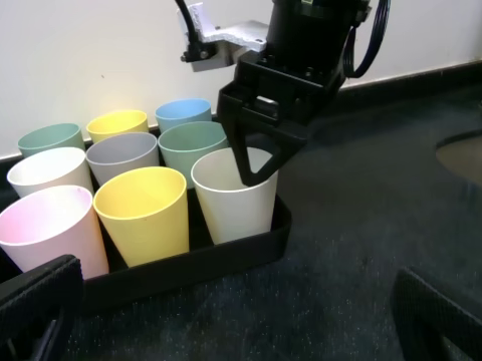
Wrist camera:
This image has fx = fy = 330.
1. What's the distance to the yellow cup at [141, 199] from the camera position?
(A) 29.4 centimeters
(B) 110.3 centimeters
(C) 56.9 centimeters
A
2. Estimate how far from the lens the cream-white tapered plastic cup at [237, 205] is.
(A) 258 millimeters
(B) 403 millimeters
A
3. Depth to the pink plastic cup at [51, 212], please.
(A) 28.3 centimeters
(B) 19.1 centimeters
A
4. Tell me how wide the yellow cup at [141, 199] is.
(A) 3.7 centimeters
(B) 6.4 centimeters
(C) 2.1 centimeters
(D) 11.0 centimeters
B
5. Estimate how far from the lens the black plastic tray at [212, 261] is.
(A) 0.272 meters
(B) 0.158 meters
A
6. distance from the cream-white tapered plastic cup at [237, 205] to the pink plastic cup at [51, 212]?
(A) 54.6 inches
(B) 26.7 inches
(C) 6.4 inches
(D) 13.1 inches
C
